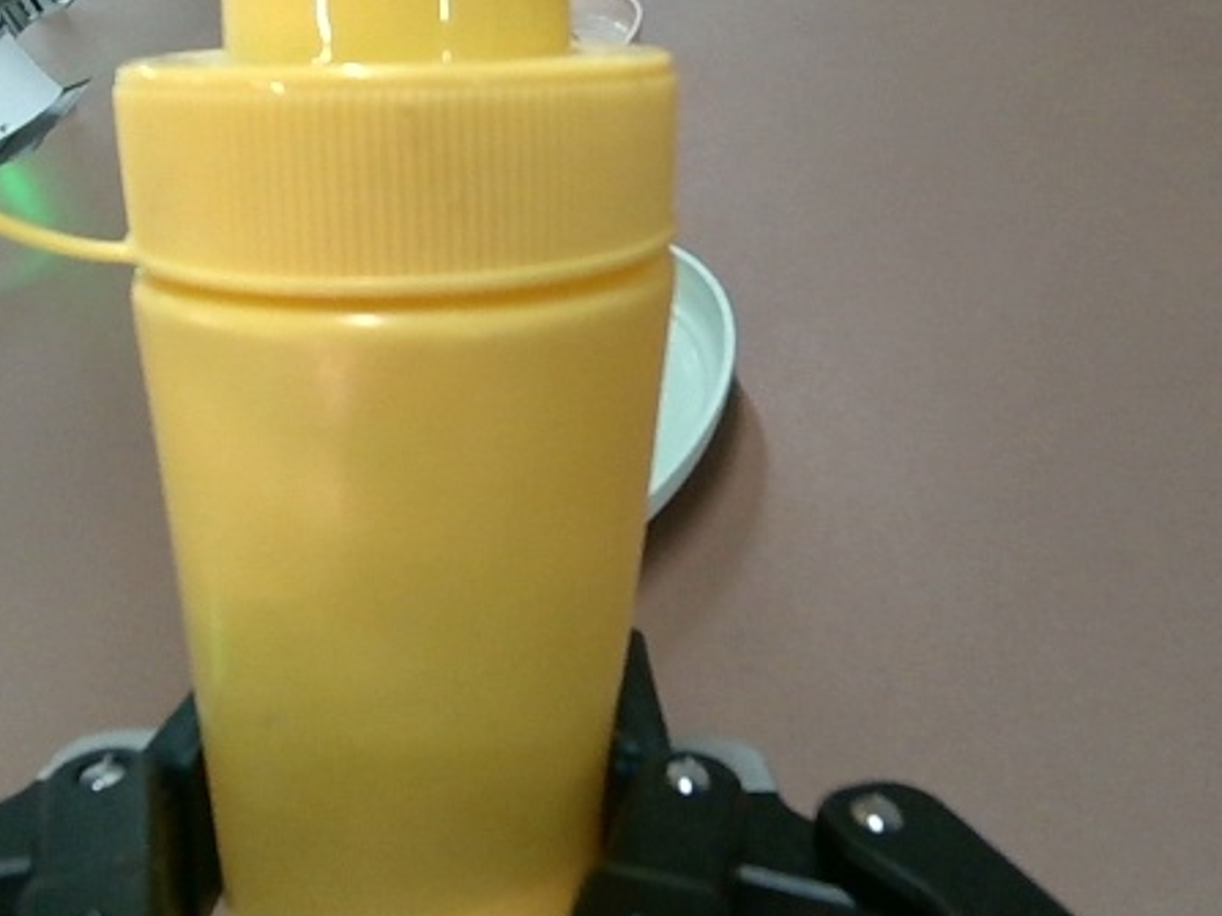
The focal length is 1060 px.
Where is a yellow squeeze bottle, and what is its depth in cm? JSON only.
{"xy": [400, 200], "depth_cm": 8.1}
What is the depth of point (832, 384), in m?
0.355
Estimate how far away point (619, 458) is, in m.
0.096
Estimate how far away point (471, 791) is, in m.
0.101
